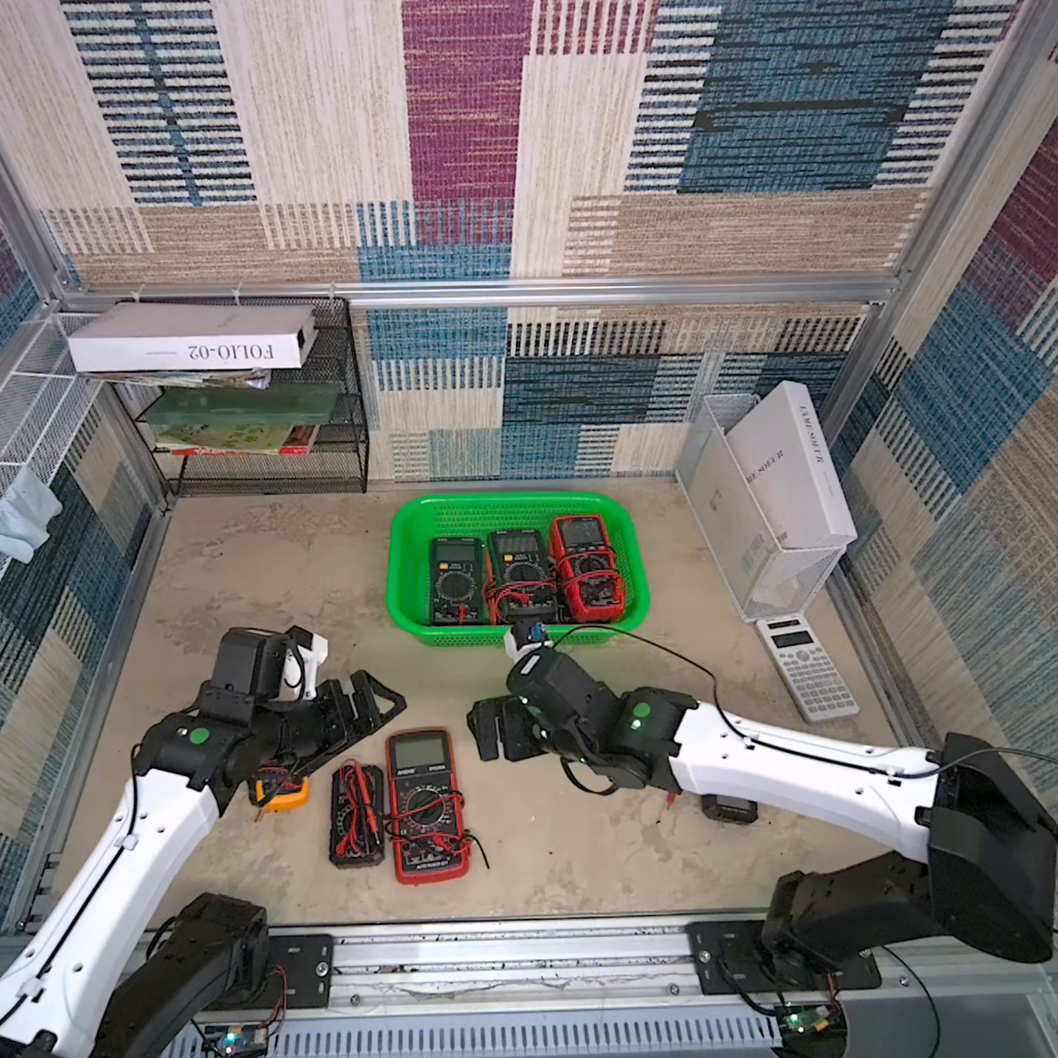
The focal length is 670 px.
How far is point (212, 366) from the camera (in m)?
0.818
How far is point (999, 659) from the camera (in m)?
0.824
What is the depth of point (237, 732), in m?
0.556
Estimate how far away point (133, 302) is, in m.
0.929
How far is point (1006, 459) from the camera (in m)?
0.803
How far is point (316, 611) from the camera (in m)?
1.064
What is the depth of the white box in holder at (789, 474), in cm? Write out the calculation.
Edge pixels: (750, 491), (828, 458)
True size ~ 11.7 cm
Size in the image = sqrt((828 - 750)**2 + (491 - 458)**2) = 85 px
Depth = focal length * true size / size in the image = 670 * 11.7 / 85 = 92.2 cm
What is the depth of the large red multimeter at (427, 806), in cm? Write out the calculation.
Edge pixels: (418, 730), (436, 883)
True size ~ 18.6 cm
Size in the image = sqrt((436 - 418)**2 + (883 - 730)**2) = 154 px
Depth = focal length * true size / size in the image = 670 * 18.6 / 154 = 80.9 cm
